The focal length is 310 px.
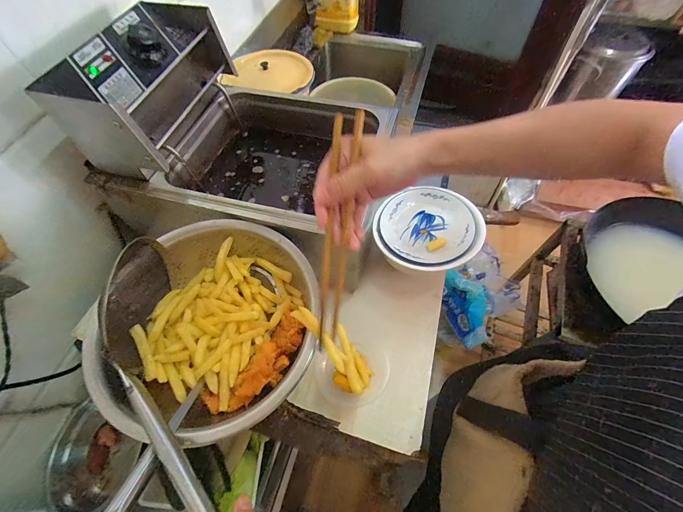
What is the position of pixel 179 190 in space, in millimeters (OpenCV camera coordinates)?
(-240, -97, 464)

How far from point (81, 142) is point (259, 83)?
1.405 ft

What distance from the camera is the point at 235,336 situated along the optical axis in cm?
39.3

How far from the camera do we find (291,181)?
1.843 feet

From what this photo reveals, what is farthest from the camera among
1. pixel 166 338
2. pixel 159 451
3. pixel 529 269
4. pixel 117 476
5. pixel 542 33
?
pixel 542 33

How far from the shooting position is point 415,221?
518 mm

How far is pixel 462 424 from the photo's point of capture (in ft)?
1.474

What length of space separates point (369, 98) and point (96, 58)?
881 mm

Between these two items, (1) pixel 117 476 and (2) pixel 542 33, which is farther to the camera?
(2) pixel 542 33

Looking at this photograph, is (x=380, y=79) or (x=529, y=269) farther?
(x=380, y=79)

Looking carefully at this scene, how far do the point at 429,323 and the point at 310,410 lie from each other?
0.228 m

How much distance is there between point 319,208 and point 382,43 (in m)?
1.053

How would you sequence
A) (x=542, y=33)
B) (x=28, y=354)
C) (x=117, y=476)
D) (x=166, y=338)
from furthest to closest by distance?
(x=542, y=33)
(x=117, y=476)
(x=28, y=354)
(x=166, y=338)

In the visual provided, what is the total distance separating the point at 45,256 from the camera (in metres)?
0.511

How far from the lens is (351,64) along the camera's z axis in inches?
45.37

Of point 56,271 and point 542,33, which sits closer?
point 56,271

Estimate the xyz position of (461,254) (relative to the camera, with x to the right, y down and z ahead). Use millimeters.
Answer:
(177, -3, 462)

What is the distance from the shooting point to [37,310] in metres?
0.504

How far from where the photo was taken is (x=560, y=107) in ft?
0.934

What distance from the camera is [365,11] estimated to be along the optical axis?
4.155 feet

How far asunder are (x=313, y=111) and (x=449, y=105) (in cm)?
111.6

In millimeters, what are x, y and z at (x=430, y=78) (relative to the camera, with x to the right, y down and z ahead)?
(384, -762, 1341)

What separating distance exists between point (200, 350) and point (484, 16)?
149.2 centimetres
